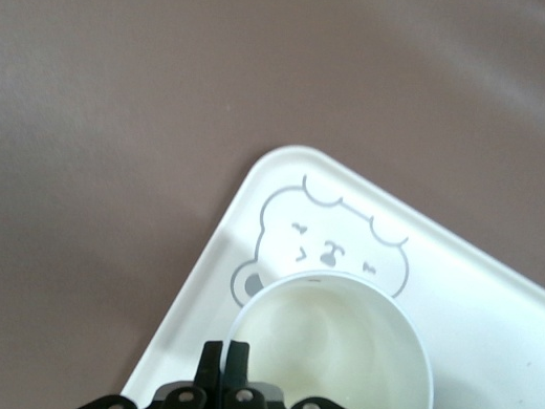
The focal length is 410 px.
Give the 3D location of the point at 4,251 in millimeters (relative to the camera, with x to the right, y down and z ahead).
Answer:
(-156, 27, 225)

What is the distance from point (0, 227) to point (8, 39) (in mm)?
111

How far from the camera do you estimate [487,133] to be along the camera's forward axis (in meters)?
0.277

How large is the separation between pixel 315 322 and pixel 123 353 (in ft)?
0.378

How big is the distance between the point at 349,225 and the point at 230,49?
13.2cm

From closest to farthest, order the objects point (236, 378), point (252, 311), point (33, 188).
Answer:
point (236, 378), point (252, 311), point (33, 188)

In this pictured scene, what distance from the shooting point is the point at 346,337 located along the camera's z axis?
0.663ft

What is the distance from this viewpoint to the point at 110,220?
0.236 metres

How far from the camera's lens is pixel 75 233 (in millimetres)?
233

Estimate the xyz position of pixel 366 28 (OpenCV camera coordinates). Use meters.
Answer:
(0.060, -0.113, 0.271)

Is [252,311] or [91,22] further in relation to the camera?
[91,22]

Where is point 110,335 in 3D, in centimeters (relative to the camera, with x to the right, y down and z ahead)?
(-9.6, 7.7, 23.0)

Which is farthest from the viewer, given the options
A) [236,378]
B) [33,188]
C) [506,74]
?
[506,74]

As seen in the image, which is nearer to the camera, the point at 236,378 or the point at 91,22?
the point at 236,378

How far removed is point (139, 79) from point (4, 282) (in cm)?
14.4

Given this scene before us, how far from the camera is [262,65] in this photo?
258 mm

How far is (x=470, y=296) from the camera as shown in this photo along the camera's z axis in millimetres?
263

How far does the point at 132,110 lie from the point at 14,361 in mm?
162

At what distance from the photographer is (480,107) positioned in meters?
0.278

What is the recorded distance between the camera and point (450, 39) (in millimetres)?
279

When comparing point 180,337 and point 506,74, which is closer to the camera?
point 180,337

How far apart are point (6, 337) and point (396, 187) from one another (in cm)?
25.2

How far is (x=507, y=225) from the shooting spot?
0.899ft
